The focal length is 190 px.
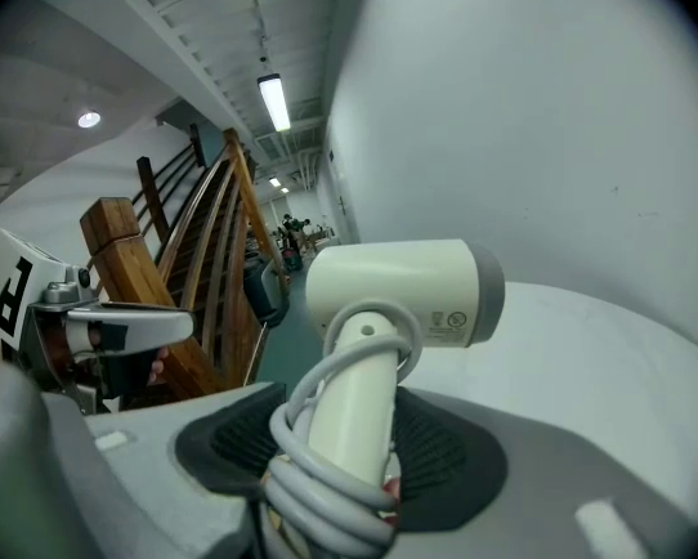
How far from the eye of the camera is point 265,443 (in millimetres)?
65

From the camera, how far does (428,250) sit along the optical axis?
0.345 feet

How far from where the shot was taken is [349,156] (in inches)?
80.99

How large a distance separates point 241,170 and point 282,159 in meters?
2.194

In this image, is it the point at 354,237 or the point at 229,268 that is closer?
the point at 229,268

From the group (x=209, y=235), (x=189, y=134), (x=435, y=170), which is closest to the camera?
(x=435, y=170)

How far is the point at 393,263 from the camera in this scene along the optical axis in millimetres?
105

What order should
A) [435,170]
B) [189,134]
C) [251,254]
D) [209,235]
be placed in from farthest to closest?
[189,134] → [251,254] → [209,235] → [435,170]

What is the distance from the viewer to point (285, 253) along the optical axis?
4171 millimetres

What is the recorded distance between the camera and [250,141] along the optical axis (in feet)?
8.725

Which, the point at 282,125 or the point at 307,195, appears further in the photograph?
the point at 307,195

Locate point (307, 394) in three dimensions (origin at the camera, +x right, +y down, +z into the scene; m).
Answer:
(-0.018, 0.052, 0.077)

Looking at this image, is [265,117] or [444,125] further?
[265,117]

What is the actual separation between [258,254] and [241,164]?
4.256 ft

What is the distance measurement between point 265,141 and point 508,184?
12.707ft

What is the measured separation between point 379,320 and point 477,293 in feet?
0.177

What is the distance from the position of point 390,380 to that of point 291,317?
2.292 m

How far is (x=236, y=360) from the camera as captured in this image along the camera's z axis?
1.193 metres

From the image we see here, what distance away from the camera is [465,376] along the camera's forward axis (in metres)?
0.234

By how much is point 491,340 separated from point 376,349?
0.996ft

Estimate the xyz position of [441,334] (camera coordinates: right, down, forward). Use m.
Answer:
(0.051, 0.030, 0.100)

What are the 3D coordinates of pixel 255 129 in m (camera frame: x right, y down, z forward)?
(-1.515, -2.536, 2.607)

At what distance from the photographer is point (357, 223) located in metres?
2.781
